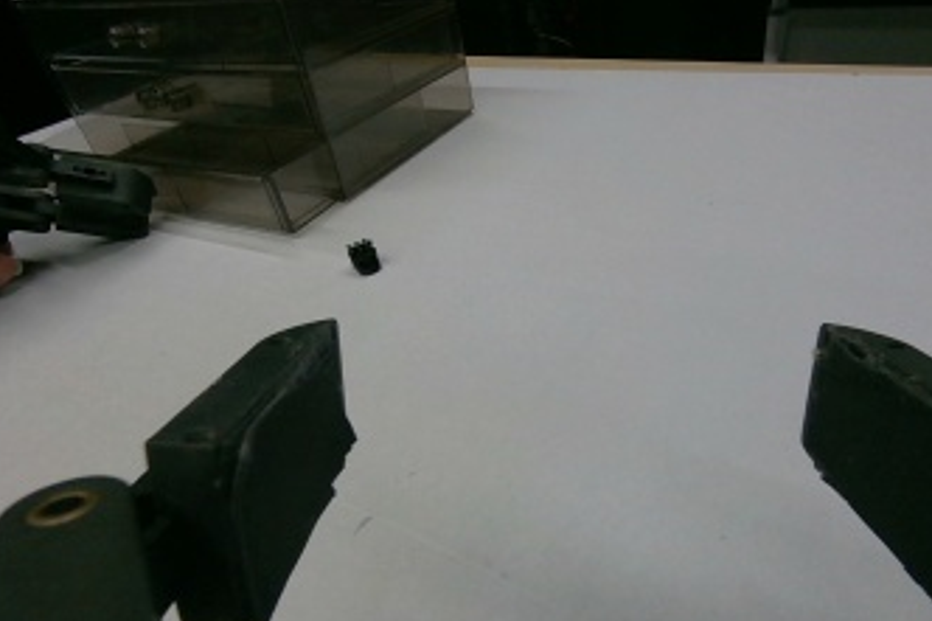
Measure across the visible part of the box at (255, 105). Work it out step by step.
Real span ≈ 26.2 cm
Opposite edges: (68, 105), (470, 105)
Span in pixels = 470 − 68 = 402 px
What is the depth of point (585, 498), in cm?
16.1
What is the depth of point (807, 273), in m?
0.23
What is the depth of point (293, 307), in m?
0.25
